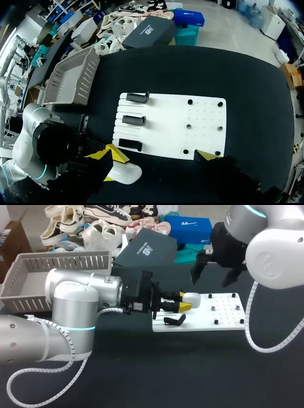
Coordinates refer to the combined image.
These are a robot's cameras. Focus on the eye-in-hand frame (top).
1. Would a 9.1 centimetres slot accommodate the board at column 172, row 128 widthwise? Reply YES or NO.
NO
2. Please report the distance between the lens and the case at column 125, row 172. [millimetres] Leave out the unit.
124
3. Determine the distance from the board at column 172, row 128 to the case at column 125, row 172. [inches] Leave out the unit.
6.7
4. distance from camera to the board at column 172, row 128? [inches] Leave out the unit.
10.5
